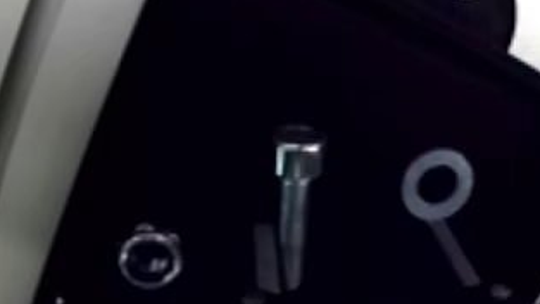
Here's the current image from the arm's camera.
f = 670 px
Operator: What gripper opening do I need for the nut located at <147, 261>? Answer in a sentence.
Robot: To grasp the nut located at <147, 261>, the gripper must open about 1.8 centimeters.
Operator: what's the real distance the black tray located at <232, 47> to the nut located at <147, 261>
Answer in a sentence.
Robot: The 3D distance between the black tray located at <232, 47> and the nut located at <147, 261> comes to 6.6 centimeters.
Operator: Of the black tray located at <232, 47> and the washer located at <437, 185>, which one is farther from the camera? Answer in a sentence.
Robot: For the washer located at <437, 185> versus the black tray located at <232, 47>, the deeper object is the washer.
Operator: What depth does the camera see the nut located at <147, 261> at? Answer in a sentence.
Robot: The range from the camera to the nut located at <147, 261> is 19.0 centimeters.
